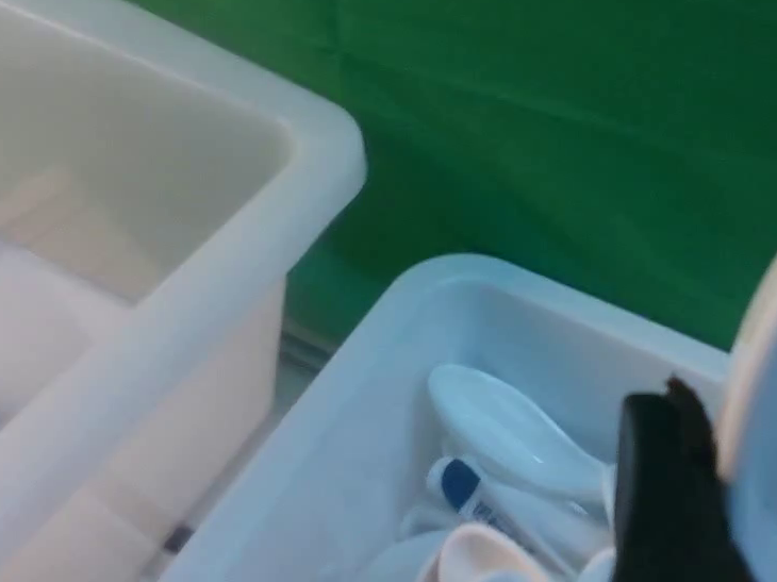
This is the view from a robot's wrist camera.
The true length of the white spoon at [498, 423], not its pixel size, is 0.07 meters.
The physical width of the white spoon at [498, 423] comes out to 0.03 meters.
